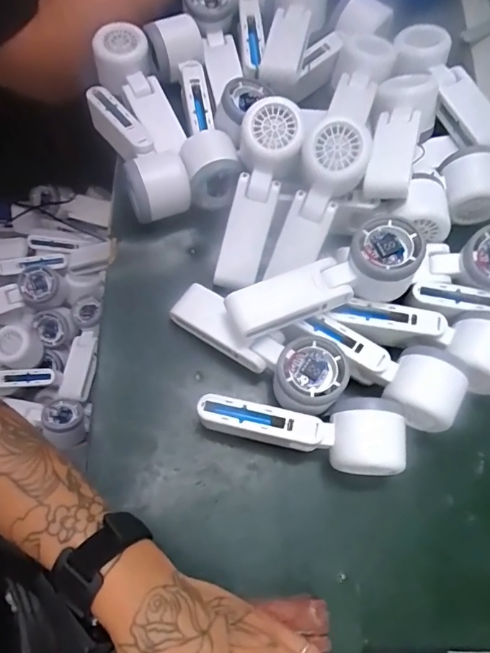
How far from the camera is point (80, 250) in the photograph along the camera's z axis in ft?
2.409

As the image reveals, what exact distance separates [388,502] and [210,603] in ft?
0.599

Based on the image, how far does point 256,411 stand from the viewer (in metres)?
0.383

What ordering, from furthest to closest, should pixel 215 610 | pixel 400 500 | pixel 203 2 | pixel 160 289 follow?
pixel 203 2 > pixel 160 289 > pixel 400 500 > pixel 215 610

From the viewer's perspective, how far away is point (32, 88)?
1.962ft

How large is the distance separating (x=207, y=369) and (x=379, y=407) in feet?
0.502

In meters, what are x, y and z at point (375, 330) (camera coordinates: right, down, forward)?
(0.113, 0.005, 0.422)

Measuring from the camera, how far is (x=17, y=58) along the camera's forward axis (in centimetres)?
54.5

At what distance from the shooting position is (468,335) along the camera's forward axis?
1.369 ft

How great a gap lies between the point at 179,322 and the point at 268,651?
0.270 metres

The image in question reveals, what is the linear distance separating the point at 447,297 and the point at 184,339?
0.239 meters

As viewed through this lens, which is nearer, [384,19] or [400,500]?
[400,500]

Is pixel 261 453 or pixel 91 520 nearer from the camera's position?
pixel 91 520

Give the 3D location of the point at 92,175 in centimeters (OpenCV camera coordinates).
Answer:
(-26.1, -25.6, 82.5)

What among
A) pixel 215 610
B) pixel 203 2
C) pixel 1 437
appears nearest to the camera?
pixel 215 610

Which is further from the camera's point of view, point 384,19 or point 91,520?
point 384,19

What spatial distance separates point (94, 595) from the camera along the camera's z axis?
27.7 centimetres

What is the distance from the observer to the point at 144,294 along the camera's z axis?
45.3 centimetres

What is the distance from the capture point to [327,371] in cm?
39.1

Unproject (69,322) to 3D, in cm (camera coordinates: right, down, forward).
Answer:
(-26.8, -0.5, 71.8)

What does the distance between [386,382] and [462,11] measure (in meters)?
0.474

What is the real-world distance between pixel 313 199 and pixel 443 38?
250 mm

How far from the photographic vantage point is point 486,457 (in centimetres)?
41.5
